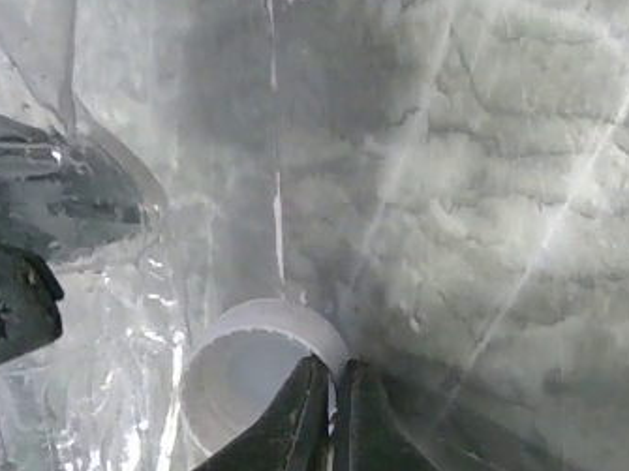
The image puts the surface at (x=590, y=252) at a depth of 98 mm.
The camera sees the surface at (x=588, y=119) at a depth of 94 mm.
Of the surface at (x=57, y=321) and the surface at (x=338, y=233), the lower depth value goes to the surface at (x=57, y=321).
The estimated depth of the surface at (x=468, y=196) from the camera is 115 mm.
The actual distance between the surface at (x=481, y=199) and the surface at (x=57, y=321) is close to 62 mm.
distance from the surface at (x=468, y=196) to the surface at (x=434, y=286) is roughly 18 mm
